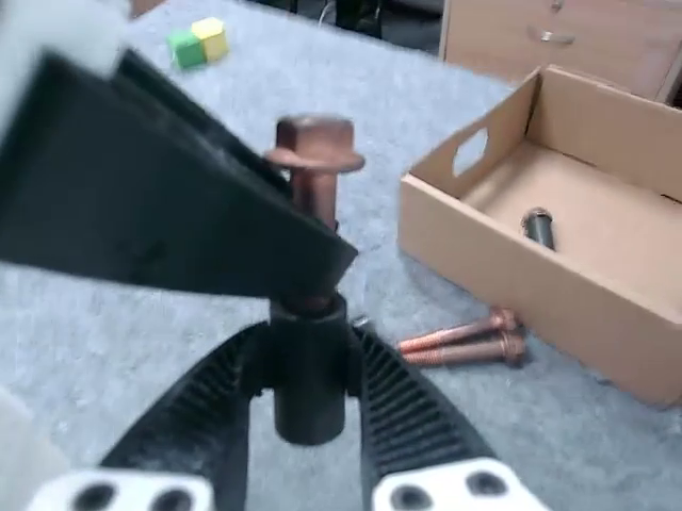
The range from the camera to the point at [474, 417] is 10 in.
The camera sees the point at [217, 71] at a depth of 20 in.
The dark sleeve located at [310, 384] appears at a camera distance of 5 in.
